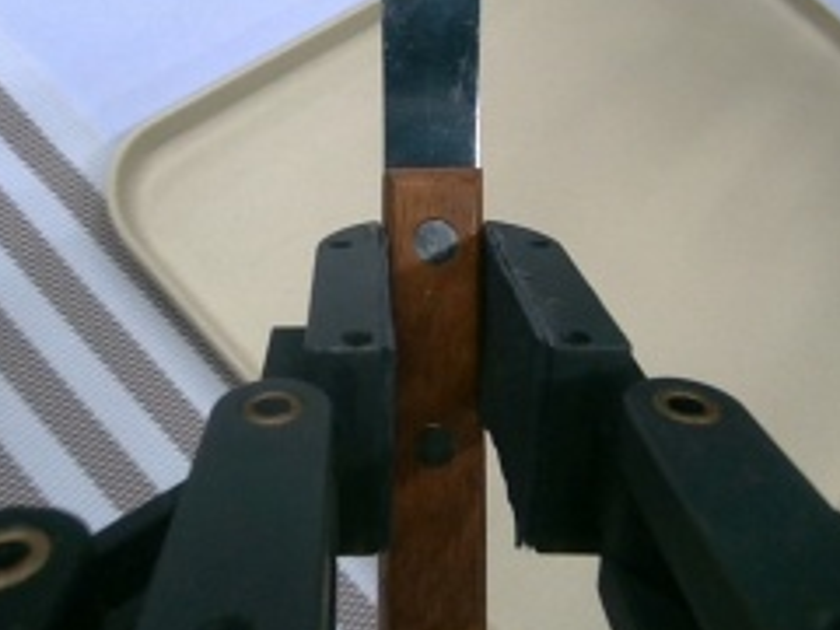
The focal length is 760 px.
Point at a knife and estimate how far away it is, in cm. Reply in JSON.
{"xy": [446, 596], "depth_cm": 9.3}
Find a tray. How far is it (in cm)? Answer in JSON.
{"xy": [764, 190], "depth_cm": 34.4}
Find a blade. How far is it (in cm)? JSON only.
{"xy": [418, 1], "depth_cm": 9.4}
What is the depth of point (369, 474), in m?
0.075
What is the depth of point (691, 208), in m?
0.326
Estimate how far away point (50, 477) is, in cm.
21.1
